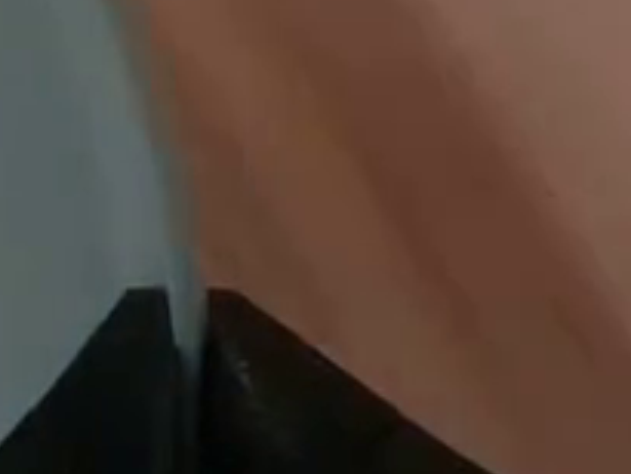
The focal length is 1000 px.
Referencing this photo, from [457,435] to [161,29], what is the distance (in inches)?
3.64

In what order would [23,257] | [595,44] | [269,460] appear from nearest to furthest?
[269,460]
[23,257]
[595,44]

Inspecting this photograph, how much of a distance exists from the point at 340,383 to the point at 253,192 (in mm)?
109

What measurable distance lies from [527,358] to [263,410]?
0.12 meters

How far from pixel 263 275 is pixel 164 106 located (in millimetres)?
37

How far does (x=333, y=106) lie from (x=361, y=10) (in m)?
0.02

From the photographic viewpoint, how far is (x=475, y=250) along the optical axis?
0.19 meters

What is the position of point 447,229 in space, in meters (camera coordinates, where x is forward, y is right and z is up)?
(0.188, 0.023, 0.002)

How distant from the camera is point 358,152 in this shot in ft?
0.61

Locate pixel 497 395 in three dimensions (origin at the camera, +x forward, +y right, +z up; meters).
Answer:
(0.190, 0.031, -0.028)

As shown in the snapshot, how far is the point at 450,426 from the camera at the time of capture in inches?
7.51

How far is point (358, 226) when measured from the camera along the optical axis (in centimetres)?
18.9

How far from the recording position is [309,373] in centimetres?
8.5

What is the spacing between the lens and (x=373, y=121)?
0.19 metres

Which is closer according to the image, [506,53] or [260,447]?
[260,447]

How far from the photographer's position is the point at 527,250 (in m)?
0.19

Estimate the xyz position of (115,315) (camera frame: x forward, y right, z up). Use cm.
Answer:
(9.5, -1.9, -0.8)

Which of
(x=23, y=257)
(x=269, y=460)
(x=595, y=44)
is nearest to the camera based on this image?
(x=269, y=460)

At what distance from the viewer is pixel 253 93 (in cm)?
18.8

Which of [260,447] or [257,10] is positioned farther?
[257,10]

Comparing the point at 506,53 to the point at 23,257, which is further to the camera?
the point at 506,53

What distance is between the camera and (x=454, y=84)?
0.18m

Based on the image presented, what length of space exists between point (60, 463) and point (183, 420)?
28mm
